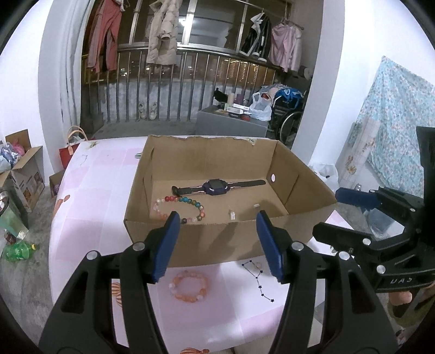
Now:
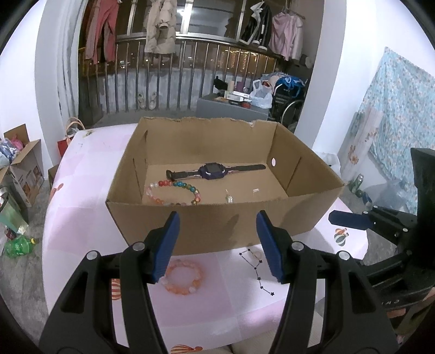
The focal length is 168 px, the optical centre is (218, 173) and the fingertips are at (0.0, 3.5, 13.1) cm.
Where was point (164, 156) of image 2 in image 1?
[169, 172]
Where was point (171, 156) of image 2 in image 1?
[176, 173]
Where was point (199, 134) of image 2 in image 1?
[203, 152]
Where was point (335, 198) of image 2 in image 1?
[330, 212]
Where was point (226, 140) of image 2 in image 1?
[229, 158]
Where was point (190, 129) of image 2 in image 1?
[195, 147]
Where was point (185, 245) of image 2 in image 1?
[191, 257]
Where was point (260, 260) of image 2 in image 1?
[260, 270]
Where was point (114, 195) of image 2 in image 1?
[130, 214]
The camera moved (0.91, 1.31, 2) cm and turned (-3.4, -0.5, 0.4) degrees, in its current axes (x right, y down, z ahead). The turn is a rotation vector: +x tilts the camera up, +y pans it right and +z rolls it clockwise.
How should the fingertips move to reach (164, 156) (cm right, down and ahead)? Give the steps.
In image 1: (169, 172)
Lens distortion: small
Corrected for the turn = (169, 172) rotated by (3.4, 0.5, -0.4) degrees = (170, 162)
Disparity in x = 170 - 164 = 6 px, too small to triangulate
Estimated depth ~ 33.9 cm
Right of the camera ~ -11.3 cm
Down from the camera ~ -3.6 cm
From the fingertips = (right, down, depth) - fingertips = (-11.3, -3.6, 33.9) - (0.0, 3.5, 13.1) = (-11.3, -7.1, 20.8) cm
Would closing now pinch that exact spot? no
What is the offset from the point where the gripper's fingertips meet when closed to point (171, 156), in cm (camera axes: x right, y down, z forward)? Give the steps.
In image 1: (176, 173)
Lens distortion: small
Corrected for the turn = (176, 173) rotated by (3.4, 0.5, -0.4) degrees = (177, 163)
Disparity in y = 163 - 156 = 7 px, too small to triangulate
Estimated depth ~ 34.3 cm
Right of the camera ~ -9.8 cm
Down from the camera ~ -3.5 cm
From the fingertips = (right, down, depth) - fingertips = (-9.8, -3.5, 34.3) - (0.0, 3.5, 13.1) = (-9.8, -7.0, 21.2) cm
Would closing now pinch that exact spot? no
